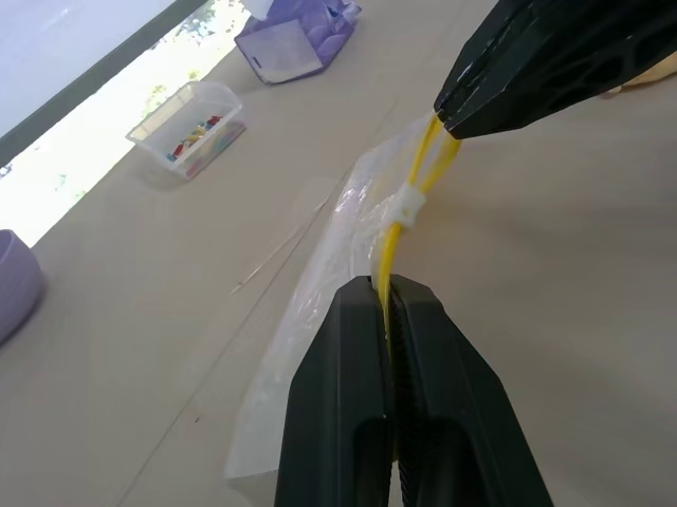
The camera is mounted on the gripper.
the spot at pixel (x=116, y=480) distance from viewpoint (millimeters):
222
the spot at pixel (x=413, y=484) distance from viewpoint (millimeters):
67
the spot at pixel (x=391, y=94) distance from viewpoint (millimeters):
339
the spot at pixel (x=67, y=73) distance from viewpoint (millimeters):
613
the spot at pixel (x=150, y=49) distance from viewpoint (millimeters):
693
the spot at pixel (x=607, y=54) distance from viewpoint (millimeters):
89
